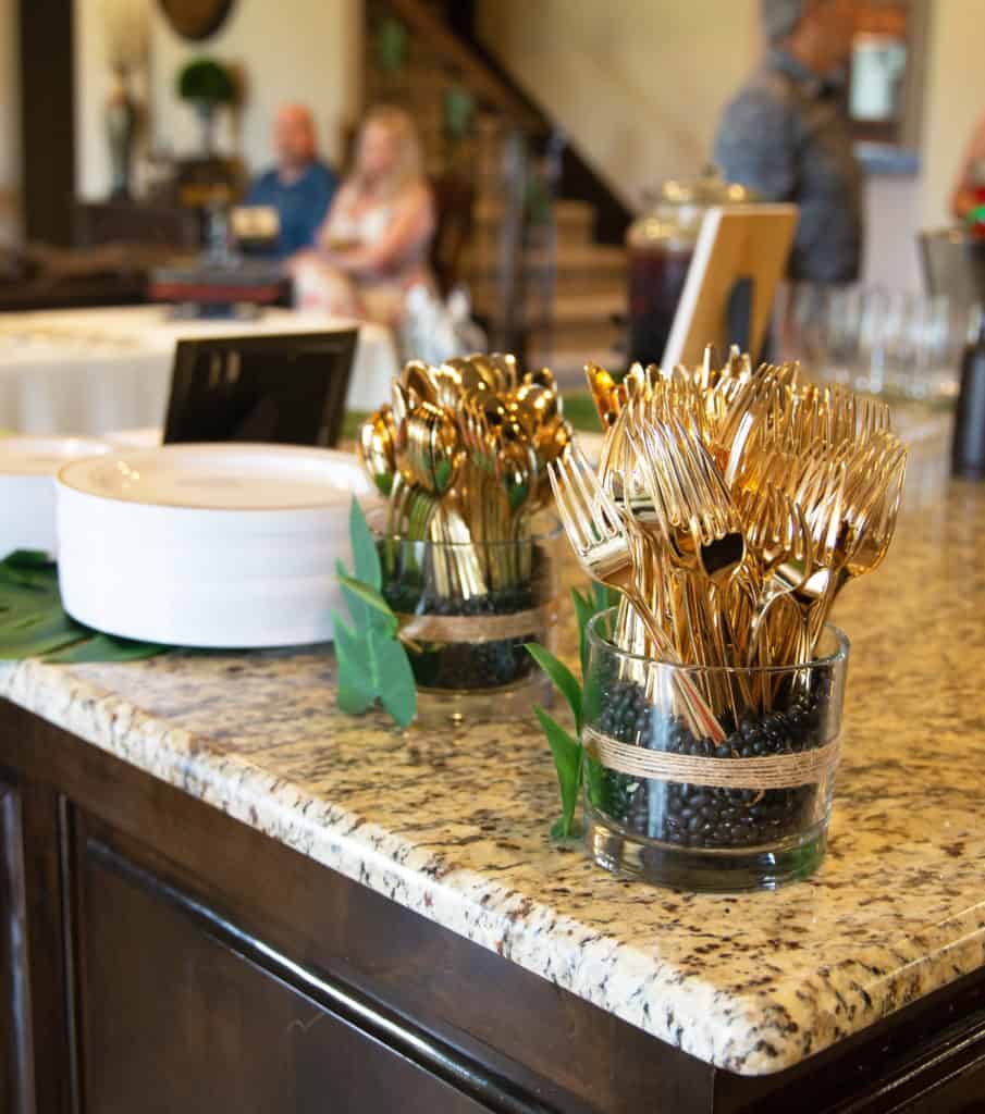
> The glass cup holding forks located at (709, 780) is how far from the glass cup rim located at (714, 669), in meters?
That's roughly 0.052 m.
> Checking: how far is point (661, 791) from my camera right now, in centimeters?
About 117.5 cm from the camera.
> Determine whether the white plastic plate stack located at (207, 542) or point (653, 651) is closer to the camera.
Pretty sure it's point (653, 651).
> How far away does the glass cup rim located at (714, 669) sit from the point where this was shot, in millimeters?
Roughly 1161 mm from the viewpoint.
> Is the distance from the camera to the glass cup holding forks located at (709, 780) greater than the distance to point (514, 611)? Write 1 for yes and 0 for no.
0
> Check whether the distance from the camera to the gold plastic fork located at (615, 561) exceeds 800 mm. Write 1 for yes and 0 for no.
1
